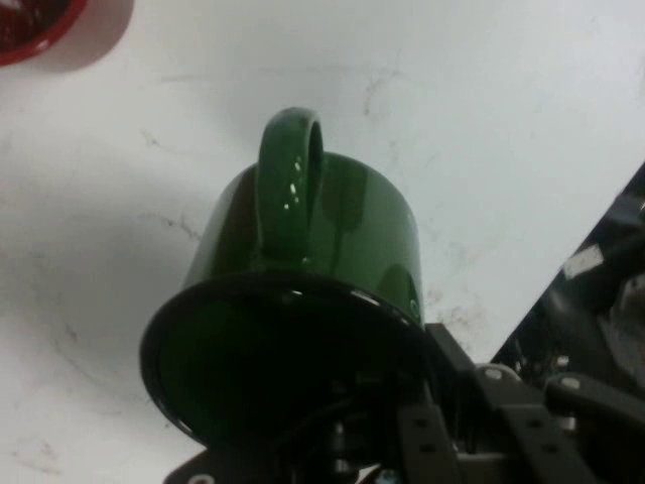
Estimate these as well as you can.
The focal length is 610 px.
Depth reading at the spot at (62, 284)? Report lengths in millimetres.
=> ~355 millimeters
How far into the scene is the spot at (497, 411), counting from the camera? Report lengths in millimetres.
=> ~115 millimeters
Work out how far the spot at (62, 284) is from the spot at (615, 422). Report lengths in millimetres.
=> ~310 millimeters
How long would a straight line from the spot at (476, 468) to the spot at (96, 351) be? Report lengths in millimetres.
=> ~306 millimeters
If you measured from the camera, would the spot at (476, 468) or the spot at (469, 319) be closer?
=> the spot at (476, 468)
